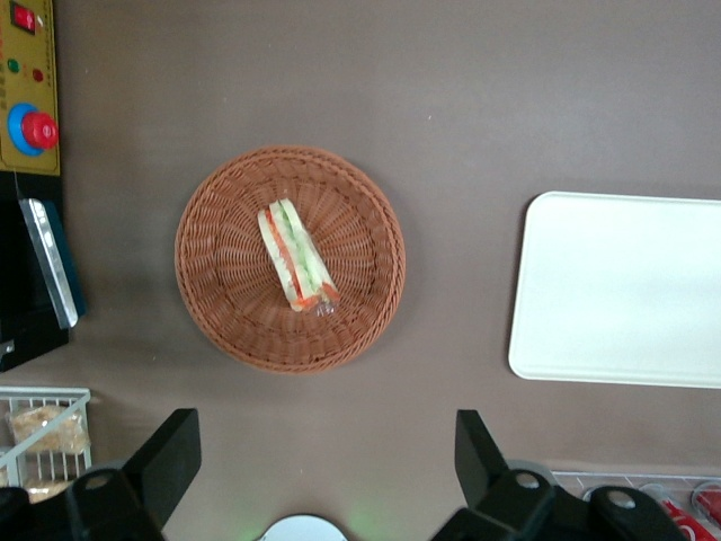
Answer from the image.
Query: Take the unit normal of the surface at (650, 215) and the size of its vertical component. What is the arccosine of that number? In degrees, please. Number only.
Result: 1
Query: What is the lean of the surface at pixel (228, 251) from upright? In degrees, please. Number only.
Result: 88
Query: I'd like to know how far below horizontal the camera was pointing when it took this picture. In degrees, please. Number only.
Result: 79
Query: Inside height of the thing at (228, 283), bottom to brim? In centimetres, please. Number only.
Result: 4
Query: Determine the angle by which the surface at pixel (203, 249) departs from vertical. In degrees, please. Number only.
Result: 32
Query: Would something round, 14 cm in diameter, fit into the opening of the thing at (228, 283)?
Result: Yes.
